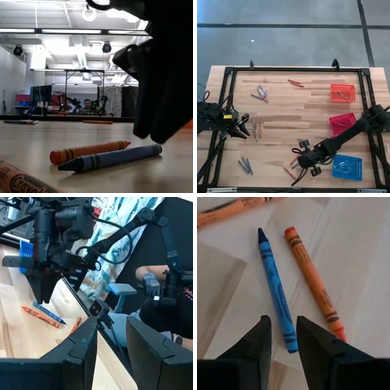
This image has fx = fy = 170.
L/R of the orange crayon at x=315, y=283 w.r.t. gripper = right
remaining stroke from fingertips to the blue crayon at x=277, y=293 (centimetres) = 1.7
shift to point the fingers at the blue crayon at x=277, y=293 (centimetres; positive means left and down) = (0.5, -1.3)
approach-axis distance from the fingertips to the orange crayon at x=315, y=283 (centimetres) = 2.3
